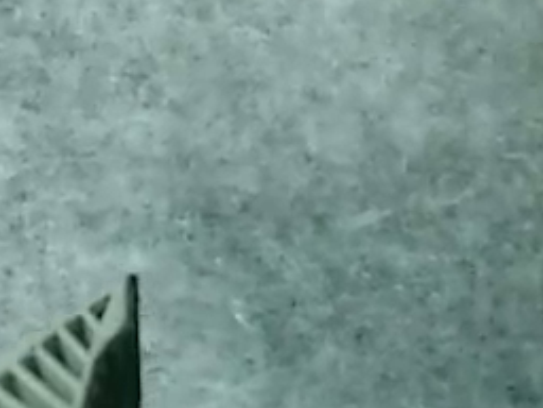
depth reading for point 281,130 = 13.3cm.
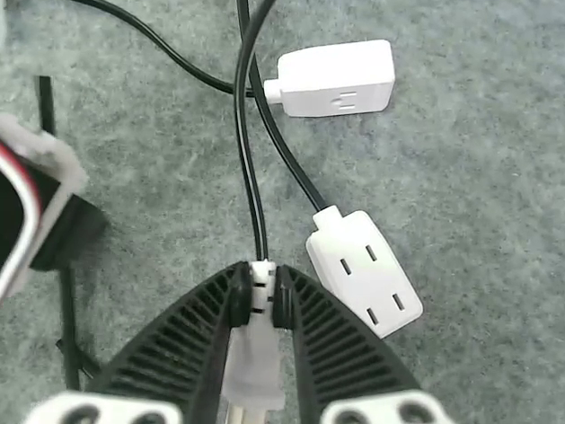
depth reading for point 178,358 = 8.9cm.
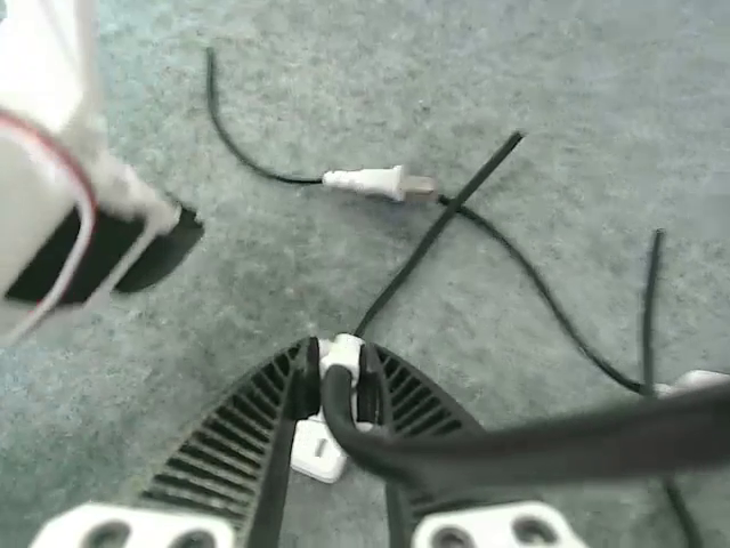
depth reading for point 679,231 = 25.2cm.
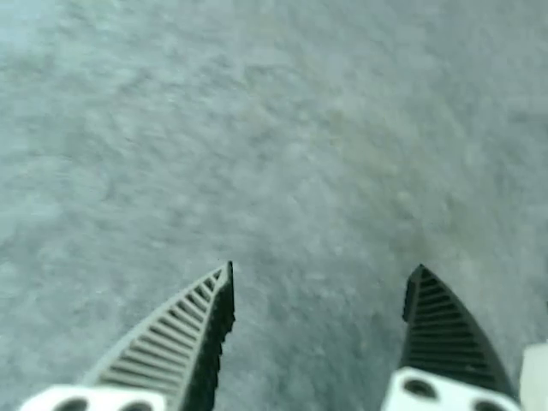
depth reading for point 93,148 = 14.9cm.
